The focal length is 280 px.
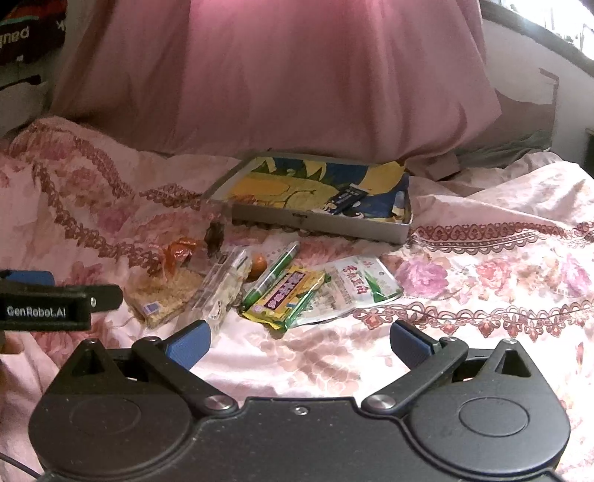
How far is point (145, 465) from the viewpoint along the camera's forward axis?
0.107 feet

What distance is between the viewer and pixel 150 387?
0.057 metres

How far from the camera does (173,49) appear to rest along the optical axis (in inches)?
24.42

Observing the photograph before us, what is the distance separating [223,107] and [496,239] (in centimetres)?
77.2

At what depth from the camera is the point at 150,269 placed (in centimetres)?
36.4

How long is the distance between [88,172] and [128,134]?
0.457m

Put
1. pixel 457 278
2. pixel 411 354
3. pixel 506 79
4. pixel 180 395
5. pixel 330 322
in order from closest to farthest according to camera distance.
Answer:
pixel 180 395
pixel 411 354
pixel 330 322
pixel 457 278
pixel 506 79

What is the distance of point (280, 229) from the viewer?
443 millimetres

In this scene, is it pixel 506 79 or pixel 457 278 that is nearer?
pixel 457 278

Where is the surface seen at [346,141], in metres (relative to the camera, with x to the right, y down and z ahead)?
(0.119, -0.292, 0.659)

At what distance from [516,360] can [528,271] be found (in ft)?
1.257

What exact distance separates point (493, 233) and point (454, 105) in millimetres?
325

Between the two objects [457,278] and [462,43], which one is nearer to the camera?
[457,278]

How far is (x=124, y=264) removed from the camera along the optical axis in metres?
0.359

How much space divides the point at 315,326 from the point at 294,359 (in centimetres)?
4.5

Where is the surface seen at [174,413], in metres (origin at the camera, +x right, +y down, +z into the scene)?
(-0.028, 0.035, 0.049)

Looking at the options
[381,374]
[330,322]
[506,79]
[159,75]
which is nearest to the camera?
[381,374]

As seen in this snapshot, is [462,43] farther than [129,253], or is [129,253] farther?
[462,43]

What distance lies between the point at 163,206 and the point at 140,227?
65 mm

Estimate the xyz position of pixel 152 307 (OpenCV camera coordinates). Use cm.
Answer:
(-17.0, 6.1, 28.4)

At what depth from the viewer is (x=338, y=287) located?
0.345 meters

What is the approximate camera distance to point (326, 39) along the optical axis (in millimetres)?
554

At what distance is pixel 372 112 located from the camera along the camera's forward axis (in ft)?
1.921
